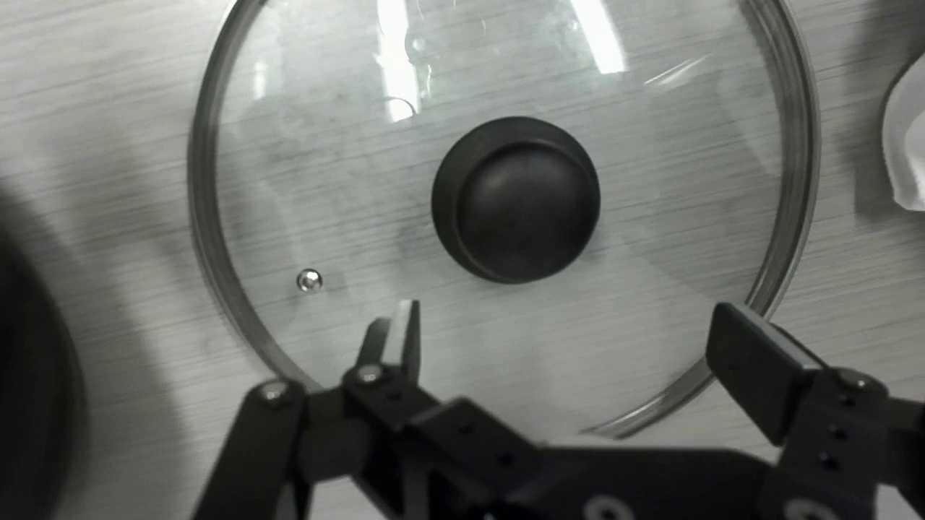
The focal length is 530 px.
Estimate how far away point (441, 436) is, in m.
0.089
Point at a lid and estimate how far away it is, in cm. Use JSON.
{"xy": [525, 163], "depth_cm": 17.2}
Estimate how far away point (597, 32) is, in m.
0.207
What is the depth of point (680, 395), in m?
0.240
